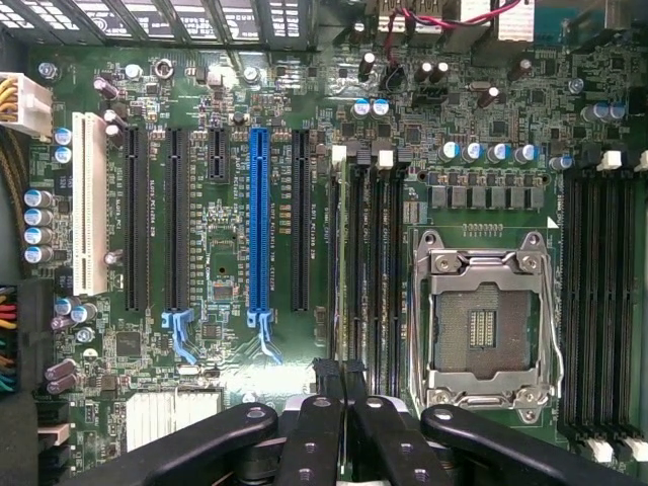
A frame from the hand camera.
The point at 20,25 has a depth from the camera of 18.1cm.
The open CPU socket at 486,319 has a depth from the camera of 20.7cm.
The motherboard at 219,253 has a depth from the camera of 20.3cm.
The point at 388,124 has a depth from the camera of 20.5cm.
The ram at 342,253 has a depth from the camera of 20.0cm.
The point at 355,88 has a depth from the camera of 20.4cm.
